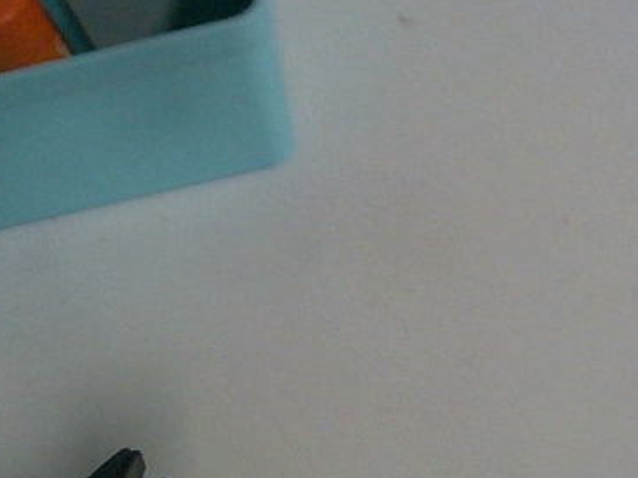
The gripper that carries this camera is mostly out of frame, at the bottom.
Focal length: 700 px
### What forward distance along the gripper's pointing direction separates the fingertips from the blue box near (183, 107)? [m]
0.221

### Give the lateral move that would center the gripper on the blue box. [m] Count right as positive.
-0.076

